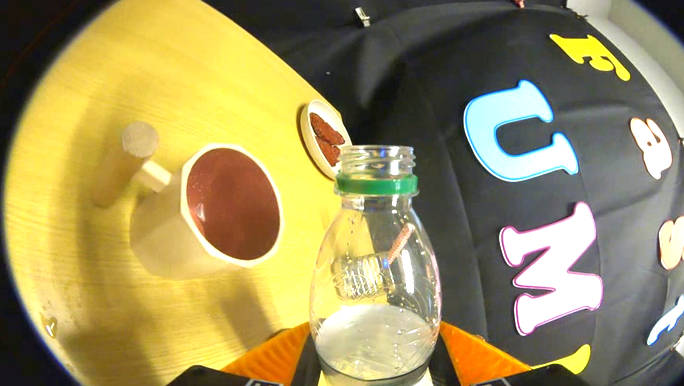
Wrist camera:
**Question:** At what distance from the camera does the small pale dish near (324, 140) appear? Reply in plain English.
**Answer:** The distance between the lens and the small pale dish near (324, 140) is 62.5 cm.

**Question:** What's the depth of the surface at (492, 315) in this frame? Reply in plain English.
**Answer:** The distance from the camera to the surface at (492, 315) is 51.3 cm.

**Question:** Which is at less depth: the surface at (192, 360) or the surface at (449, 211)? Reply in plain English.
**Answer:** In the comparison between the surface at (192, 360) and the surface at (449, 211), the closer to the camera is the surface at (192, 360).

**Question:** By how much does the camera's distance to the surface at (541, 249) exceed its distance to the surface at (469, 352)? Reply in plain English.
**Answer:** The difference in camera distance, the surface at (541, 249) minus the surface at (469, 352), is 41.3 cm.

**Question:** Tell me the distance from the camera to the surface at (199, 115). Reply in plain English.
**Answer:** Measured from the camera, the surface at (199, 115) is 32.8 cm away.

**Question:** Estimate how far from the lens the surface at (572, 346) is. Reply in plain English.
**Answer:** The surface at (572, 346) has a depth from the camera of 37.4 cm.

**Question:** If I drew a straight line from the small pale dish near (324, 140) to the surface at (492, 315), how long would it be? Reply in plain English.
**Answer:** As the crow flies, the small pale dish near (324, 140) to the surface at (492, 315) is 68.3 cm.

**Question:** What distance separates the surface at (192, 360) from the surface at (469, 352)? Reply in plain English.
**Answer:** As the crow flies, the surface at (192, 360) to the surface at (469, 352) is 24.8 cm.

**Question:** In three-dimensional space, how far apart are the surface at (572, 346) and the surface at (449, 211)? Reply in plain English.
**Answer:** The distance from the surface at (572, 346) to the surface at (449, 211) is 64.6 cm.

